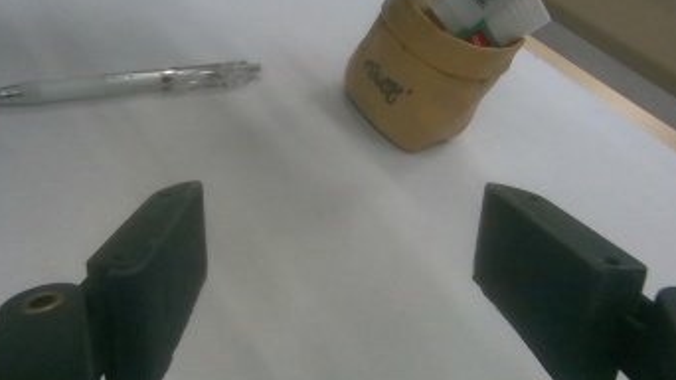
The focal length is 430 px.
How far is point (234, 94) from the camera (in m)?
0.26
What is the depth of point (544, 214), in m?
0.08
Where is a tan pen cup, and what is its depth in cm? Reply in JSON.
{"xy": [420, 78], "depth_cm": 23.1}
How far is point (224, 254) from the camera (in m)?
0.19
